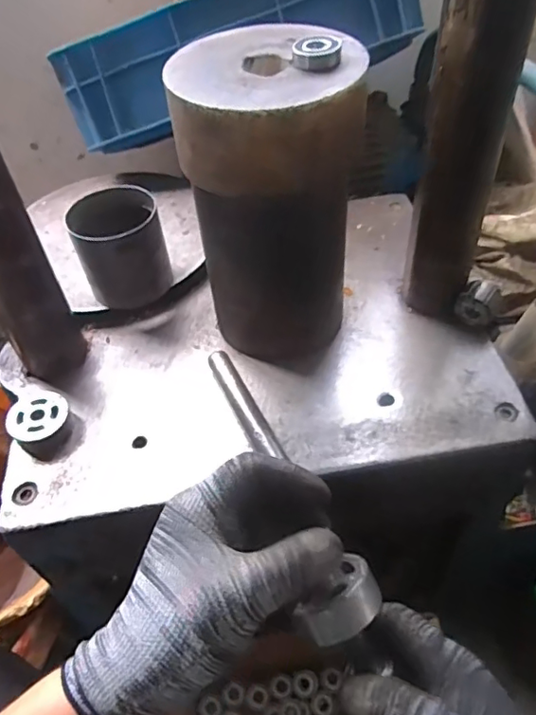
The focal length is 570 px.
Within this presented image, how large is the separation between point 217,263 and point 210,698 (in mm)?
546

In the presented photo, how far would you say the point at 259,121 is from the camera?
0.369 meters

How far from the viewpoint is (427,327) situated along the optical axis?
0.572m

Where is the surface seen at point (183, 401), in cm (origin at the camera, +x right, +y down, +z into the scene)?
(-7.9, 4.1, 53.1)

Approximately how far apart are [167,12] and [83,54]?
10.7cm

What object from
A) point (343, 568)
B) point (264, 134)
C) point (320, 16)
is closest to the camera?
point (343, 568)

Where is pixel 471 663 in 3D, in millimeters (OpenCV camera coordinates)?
(112, 168, 313)

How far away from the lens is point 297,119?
371 mm

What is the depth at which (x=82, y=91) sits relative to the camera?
67.1cm

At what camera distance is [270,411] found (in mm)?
515

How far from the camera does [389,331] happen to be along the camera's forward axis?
0.571 metres

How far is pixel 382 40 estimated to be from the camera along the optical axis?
642mm

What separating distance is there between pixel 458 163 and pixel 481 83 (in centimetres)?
6.4

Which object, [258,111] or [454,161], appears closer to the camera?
[258,111]

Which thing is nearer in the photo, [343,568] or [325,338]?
[343,568]

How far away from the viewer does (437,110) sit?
441mm

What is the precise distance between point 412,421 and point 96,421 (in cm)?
28.5

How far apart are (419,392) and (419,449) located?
6.3 cm

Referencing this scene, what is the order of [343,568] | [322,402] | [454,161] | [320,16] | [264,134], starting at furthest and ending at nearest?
1. [320,16]
2. [322,402]
3. [454,161]
4. [264,134]
5. [343,568]

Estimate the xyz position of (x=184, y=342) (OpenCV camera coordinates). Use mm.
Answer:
(-86, -15, 581)

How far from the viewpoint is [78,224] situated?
0.562 metres

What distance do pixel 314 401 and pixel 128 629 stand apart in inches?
10.91

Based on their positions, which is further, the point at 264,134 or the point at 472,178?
the point at 472,178
